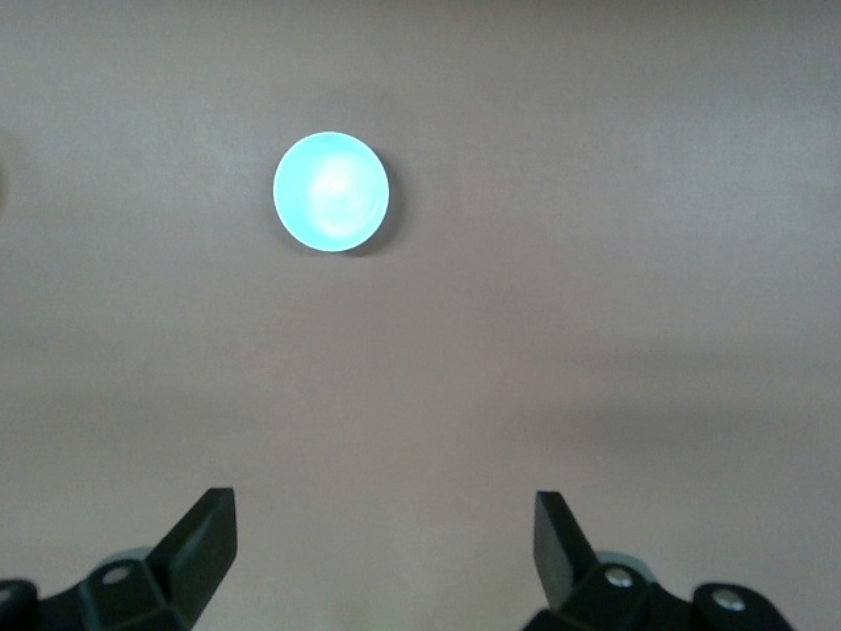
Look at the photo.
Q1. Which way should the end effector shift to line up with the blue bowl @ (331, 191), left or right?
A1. left

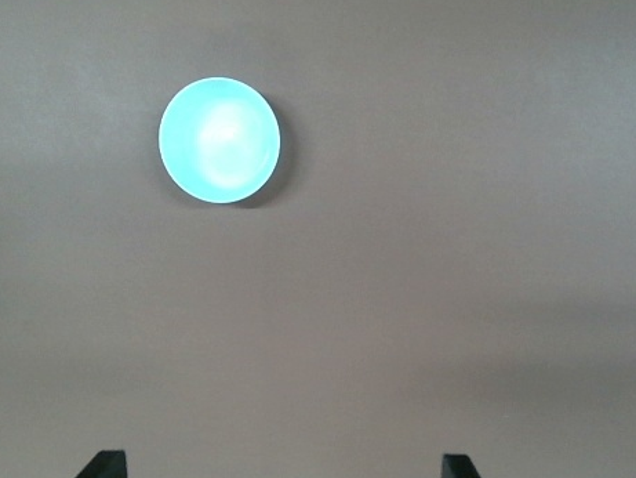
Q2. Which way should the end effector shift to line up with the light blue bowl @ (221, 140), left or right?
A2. left

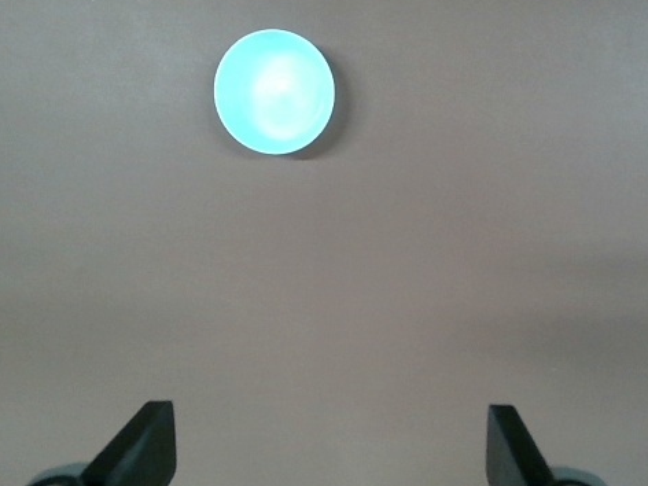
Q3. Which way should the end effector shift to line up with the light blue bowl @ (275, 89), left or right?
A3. left

